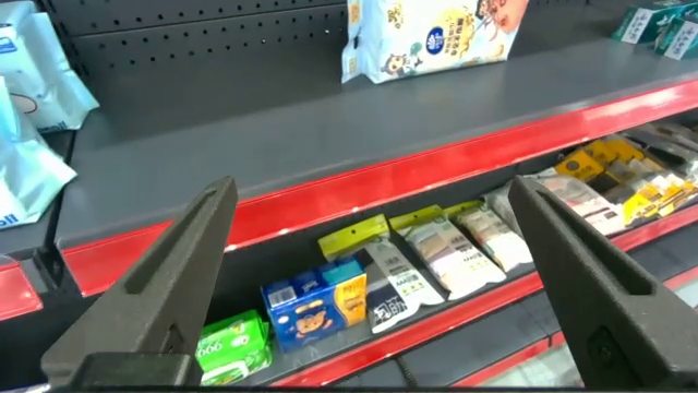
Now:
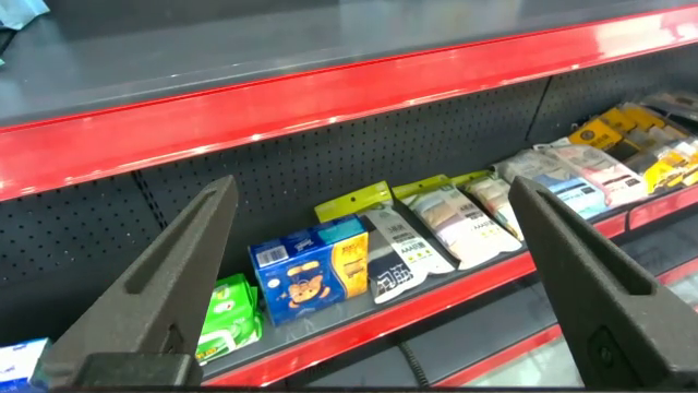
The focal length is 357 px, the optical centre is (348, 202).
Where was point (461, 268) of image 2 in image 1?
[451, 298]
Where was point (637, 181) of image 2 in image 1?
[615, 214]
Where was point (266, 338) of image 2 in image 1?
[276, 364]
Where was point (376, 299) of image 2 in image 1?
[373, 329]
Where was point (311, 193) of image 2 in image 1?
[315, 227]
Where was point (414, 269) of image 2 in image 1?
[408, 300]
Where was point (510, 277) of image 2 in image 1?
[496, 305]
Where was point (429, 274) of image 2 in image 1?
[421, 305]
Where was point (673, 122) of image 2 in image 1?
[651, 155]
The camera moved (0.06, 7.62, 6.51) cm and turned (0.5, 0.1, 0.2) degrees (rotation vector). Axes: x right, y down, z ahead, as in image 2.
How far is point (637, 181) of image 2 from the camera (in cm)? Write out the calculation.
In image 1: (615, 214)
Lens distortion: small
Without the rotation = (615, 214) rotated by (-0.5, -0.1, -0.2) degrees = (614, 216)
Disparity in y = 216 - 181 = 35 px
Pixels from centre = 216 - 202 = 14 px
Depth = (focal length * move down - pixels from centre * move ahead) / disparity = (357 * 7.62 - 14 * 6.51) / 35 = (2720.34 - 91.14) / 35 = 2629.2 / 35 = 75.1 cm
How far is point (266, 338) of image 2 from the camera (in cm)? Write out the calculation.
In image 1: (276, 364)
Lens distortion: small
Without the rotation = (276, 364) rotated by (-0.5, -0.1, -0.2) degrees = (276, 368)
Disparity in y = 368 - 338 = 30 px
Pixels from centre = 368 - 202 = 166 px
Depth = (focal length * move down - pixels from centre * move ahead) / disparity = (357 * 7.62 - 166 * 6.51) / 30 = (2720.34 - 1080.66) / 30 = 1639.68 / 30 = 54.7 cm
